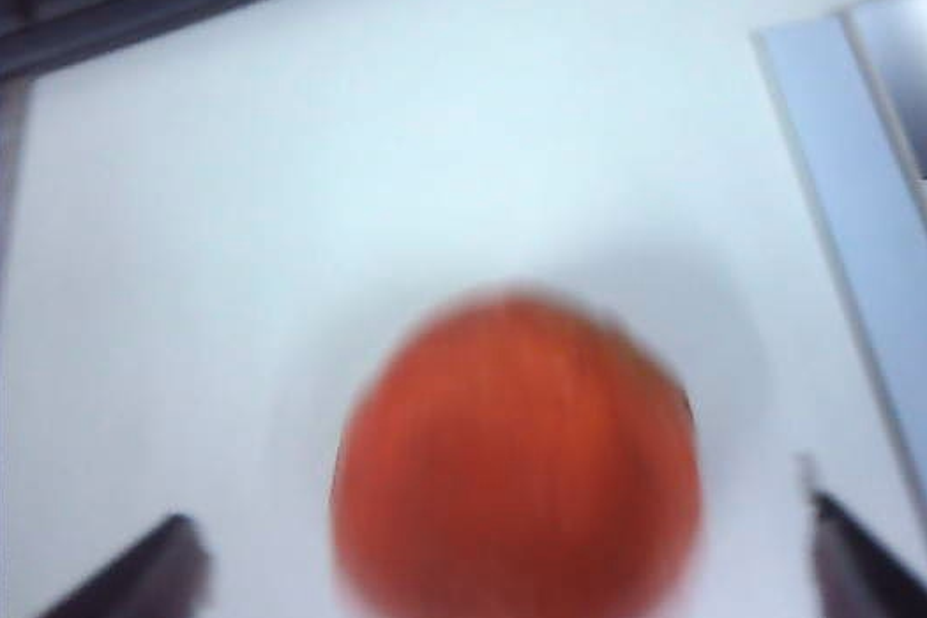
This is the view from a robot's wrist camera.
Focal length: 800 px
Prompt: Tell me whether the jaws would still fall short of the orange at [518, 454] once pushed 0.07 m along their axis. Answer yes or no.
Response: No

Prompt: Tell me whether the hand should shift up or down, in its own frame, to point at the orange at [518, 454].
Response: Down

